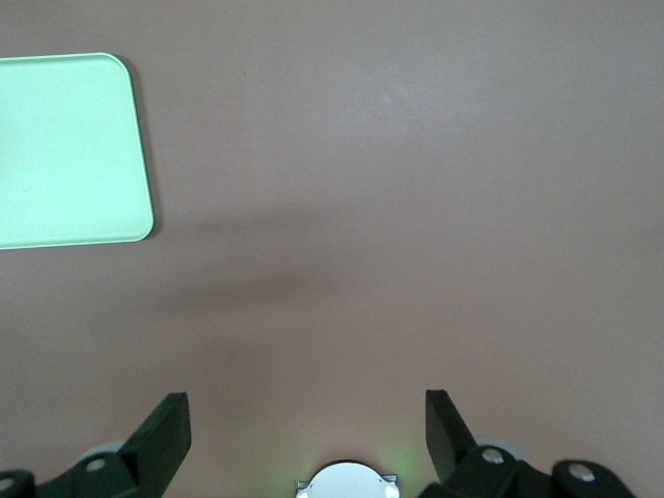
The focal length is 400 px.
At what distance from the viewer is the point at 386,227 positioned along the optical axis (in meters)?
0.615

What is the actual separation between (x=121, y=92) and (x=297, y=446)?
2.079 ft

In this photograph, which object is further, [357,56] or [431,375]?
[431,375]

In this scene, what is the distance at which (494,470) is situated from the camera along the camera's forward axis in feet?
0.320

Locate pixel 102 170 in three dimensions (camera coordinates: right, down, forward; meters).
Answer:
(-0.344, -0.119, 0.590)

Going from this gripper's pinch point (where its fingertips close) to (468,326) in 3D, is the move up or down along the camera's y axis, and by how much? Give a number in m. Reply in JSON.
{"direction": "down", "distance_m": 0.063}

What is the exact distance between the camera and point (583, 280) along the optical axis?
635mm

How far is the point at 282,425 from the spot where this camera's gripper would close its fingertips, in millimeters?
592

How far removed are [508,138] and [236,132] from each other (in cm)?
39.8

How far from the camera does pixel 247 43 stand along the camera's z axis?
55.4 cm

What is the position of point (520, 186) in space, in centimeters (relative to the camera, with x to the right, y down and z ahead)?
(27.9, -9.7, 60.0)

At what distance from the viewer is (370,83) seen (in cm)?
56.6

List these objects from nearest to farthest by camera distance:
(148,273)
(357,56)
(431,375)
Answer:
(357,56) → (148,273) → (431,375)

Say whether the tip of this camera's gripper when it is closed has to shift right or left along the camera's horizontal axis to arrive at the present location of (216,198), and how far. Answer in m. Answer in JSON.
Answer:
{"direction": "left", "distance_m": 0.167}

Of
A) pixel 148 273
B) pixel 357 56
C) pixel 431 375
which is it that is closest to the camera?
pixel 357 56

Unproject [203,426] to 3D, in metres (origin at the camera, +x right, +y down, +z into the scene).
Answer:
(-0.228, 0.308, 0.697)

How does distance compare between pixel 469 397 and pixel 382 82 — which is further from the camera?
pixel 469 397

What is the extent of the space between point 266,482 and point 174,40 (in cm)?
74.1

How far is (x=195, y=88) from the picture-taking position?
1.861 feet

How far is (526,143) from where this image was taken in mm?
586

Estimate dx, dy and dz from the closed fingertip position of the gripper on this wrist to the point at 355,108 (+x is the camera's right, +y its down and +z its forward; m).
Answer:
(0.041, -0.264, 0.410)

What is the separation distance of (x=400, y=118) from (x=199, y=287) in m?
0.402

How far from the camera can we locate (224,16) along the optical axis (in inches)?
21.47

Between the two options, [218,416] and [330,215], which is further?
[218,416]

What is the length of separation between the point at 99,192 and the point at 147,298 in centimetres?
17.8

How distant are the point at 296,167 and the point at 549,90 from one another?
1.244 ft

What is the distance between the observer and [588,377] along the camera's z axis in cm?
67.5
